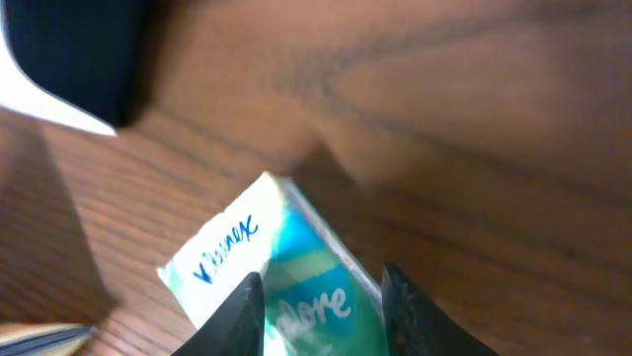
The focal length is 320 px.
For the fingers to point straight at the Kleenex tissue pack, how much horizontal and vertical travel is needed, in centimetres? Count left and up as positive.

(0.0, -1.3)

